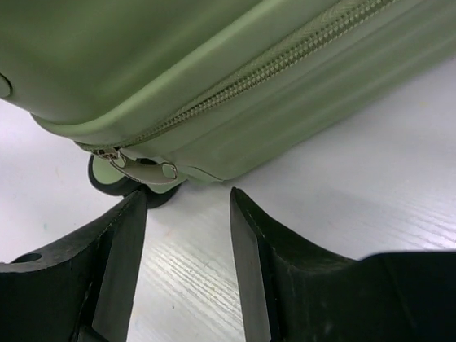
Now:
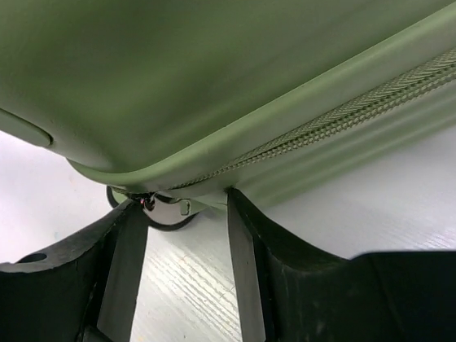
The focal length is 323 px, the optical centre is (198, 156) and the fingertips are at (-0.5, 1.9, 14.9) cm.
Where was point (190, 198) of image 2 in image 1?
[161, 160]
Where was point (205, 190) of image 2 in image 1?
[175, 144]
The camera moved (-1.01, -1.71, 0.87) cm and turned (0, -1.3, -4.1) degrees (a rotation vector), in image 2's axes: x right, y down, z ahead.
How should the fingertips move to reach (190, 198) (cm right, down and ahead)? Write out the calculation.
Same point in image 1: (161, 160)
Lens distortion: small
With the camera's turn undone = (161, 160) rotated by (0, 1.3, 4.1) degrees = (168, 158)
Parallax in y = 158 - 198 = -40 px
Pixels from centre = 158 - 156 = 2 px
Depth = (focal length × move down - pixels from centre × move ahead) / parallax = (323 × (-1.71) - 2 × 0.87) / (-40) = (-552.33 - 1.74) / (-40) = -554.07 / (-40) = 13.9 cm
Right of the camera = (x - centre x) × depth / focal length = (190 - 198) × 13.9 / 323 = -0.3 cm
Down from the camera = (y - centre y) × depth / focal length = (198 - 156) × 13.9 / 323 = 1.8 cm
Offset = (right, down, depth) - fingertips = (-0.3, 1.8, 13.9) - (-0.5, 1.9, 14.9) = (0.2, -0.1, -1.0) cm
If I closed now, would that point be between the fingertips? yes
